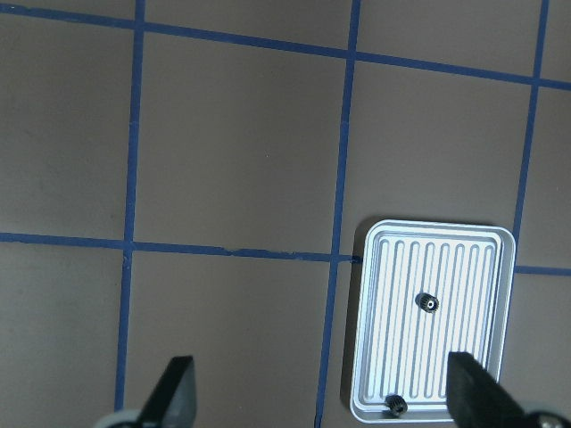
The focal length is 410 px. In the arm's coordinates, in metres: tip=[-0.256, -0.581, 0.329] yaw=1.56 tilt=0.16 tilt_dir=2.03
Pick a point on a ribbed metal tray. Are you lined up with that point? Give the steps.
Ribbed metal tray: at (463, 267)
Where the gripper would land: (257, 253)
Offset right in the picture ~ 0.260 m
Offset up in the picture ~ -0.029 m
Picture right, in the arm's axes = (cos(yaw), sin(yaw)) = (cos(1.56), sin(1.56)) = (0.011, 1.000)
Picture up, in the arm's axes = (-sin(yaw), cos(yaw)) = (-1.000, 0.011)
Move = offset right * picture right + offset up * picture up = 0.260 * (0.011, 1.000) + (-0.029) * (-1.000, 0.011) = (0.032, 0.260) m
New position = tip + move = (-0.256, -0.581) + (0.032, 0.260) = (-0.224, -0.321) m
Length of the move = sqrt(0.032**2 + 0.260**2) = 0.262 m
Lined up (within 0.02 m)? 0.262 >= 0.02, so no
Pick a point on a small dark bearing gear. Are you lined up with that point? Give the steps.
Small dark bearing gear: at (429, 303)
Where the gripper would land: (257, 253)
Offset right in the picture ~ 0.213 m
Offset up in the picture ~ -0.072 m
Picture right, in the arm's axes = (cos(yaw), sin(yaw)) = (cos(1.56), sin(1.56)) = (0.011, 1.000)
Picture up, in the arm's axes = (-sin(yaw), cos(yaw)) = (-1.000, 0.011)
Move = offset right * picture right + offset up * picture up = 0.213 * (0.011, 1.000) + (-0.072) * (-1.000, 0.011) = (0.074, 0.212) m
New position = tip + move = (-0.256, -0.581) + (0.074, 0.212) = (-0.182, -0.369) m
Length of the move = sqrt(0.074**2 + 0.212**2) = 0.225 m
Lined up (within 0.02 m)? 0.225 >= 0.02, so no
